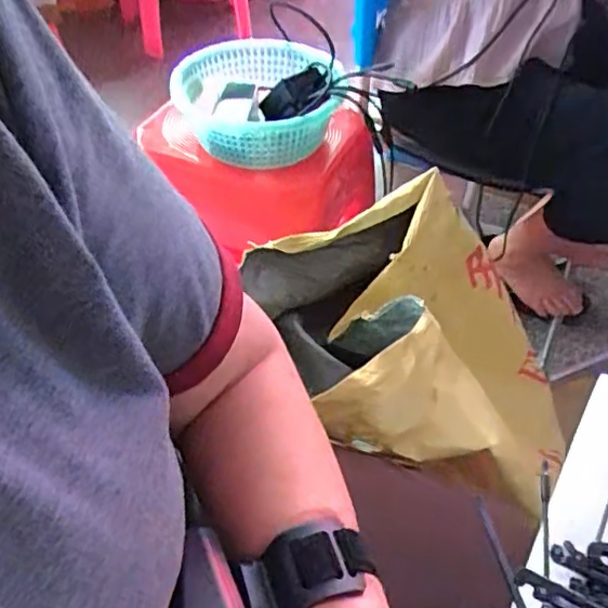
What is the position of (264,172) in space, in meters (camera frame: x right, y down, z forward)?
(-0.057, -0.189, 0.899)

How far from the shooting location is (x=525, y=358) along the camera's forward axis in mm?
814

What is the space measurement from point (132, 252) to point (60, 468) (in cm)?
8.7

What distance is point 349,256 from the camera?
73.8 centimetres

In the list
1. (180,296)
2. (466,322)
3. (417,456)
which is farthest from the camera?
(466,322)

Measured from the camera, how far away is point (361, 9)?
3.458 feet

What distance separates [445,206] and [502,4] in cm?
47.8

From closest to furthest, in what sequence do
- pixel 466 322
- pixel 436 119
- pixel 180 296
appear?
pixel 180 296, pixel 466 322, pixel 436 119

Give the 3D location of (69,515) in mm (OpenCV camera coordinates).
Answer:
(-74, 67, 198)

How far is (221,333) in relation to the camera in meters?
0.299

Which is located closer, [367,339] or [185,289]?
[185,289]

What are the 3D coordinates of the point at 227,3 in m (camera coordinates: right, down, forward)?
(-0.304, -1.197, 2.492)

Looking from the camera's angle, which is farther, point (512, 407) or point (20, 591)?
point (512, 407)

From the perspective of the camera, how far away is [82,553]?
20.0cm

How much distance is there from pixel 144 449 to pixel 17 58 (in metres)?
0.142

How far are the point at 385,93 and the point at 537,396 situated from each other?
556mm

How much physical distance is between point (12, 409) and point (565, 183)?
981 mm

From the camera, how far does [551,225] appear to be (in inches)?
44.55

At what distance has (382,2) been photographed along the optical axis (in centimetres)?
103.8

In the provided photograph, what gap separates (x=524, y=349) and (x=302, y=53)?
541mm

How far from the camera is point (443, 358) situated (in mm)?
630

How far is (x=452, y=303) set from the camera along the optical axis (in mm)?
801

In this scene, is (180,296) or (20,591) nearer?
(20,591)
